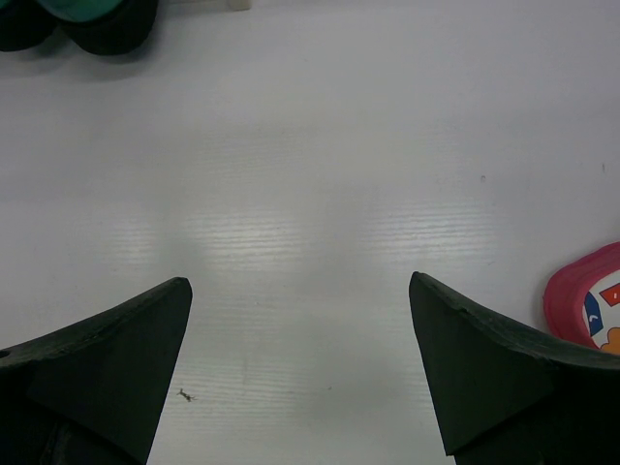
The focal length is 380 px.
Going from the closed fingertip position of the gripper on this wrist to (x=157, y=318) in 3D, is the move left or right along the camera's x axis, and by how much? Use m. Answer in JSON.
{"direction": "left", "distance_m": 0.043}

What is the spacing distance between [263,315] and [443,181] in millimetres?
178

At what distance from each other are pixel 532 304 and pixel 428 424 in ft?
0.39

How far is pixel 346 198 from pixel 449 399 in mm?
217

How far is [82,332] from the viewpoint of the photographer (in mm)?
90

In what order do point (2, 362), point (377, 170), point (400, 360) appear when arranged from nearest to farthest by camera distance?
point (2, 362) < point (400, 360) < point (377, 170)

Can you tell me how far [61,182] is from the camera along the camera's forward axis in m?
0.34

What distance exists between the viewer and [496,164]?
0.991ft

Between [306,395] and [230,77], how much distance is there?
27.3 centimetres

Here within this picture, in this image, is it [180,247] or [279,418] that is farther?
[180,247]

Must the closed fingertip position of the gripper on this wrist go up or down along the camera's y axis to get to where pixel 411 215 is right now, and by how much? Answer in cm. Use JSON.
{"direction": "up", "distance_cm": 3.5}

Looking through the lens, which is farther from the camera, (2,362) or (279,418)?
(279,418)

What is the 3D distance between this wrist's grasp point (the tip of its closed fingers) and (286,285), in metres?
0.16

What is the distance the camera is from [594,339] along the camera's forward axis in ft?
0.80

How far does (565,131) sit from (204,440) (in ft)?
1.22

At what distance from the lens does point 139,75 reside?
34.4cm

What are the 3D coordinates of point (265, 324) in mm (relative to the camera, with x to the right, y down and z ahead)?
(-36, 70, 303)

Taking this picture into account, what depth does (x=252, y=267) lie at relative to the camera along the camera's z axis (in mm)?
310

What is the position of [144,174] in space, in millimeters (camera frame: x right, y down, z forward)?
(-145, -52, 331)

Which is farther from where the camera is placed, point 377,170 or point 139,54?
point 139,54

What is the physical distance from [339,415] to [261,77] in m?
0.28

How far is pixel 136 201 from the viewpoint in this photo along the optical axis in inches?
12.91

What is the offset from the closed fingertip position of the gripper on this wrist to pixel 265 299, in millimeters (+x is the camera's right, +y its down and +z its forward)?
(-31, 32, 156)

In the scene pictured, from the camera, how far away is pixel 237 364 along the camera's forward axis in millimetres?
301

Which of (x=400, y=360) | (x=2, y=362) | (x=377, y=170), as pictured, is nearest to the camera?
(x=2, y=362)

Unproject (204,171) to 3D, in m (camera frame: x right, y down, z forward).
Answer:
(-0.091, -0.054, 0.326)

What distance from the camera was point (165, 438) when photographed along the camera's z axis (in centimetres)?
29.8
